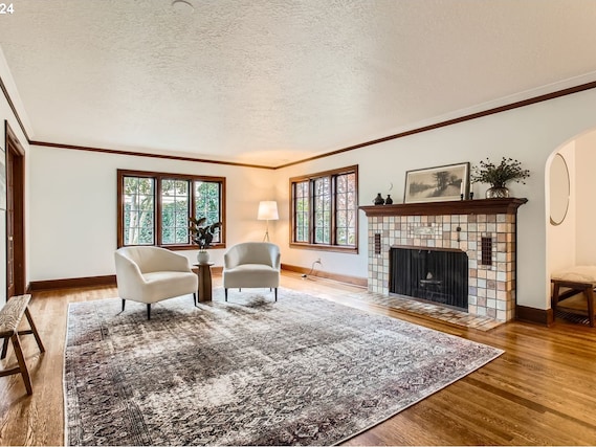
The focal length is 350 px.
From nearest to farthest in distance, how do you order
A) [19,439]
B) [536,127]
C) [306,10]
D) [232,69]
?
[19,439]
[306,10]
[232,69]
[536,127]

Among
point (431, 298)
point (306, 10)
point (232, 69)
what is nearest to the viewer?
point (306, 10)

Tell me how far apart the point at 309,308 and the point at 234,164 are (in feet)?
13.4

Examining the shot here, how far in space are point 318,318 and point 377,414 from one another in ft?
6.25

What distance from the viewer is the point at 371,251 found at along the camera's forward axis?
530 centimetres

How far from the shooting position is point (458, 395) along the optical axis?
2167mm

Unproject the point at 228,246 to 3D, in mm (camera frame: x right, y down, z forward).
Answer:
(-1438, 481, 7274)

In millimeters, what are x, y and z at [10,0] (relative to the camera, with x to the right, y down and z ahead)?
(-1701, -1323, 2085)

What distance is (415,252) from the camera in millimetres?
4749

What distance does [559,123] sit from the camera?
3.48 meters

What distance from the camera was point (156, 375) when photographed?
2466 mm

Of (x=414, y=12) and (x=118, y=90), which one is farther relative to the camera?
(x=118, y=90)

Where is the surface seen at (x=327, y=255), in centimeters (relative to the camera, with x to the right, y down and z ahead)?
(55, 61, 648)

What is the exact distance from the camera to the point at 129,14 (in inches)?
87.6

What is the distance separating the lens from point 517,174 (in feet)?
12.3

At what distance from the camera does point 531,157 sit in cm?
369

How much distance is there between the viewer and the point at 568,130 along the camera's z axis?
11.2 ft

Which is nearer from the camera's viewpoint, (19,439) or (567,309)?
(19,439)

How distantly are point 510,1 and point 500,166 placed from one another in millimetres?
2095

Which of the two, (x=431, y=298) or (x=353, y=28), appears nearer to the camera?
(x=353, y=28)

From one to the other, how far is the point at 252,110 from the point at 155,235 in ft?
11.7

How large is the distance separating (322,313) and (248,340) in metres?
1.16

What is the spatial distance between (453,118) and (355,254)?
8.41 feet
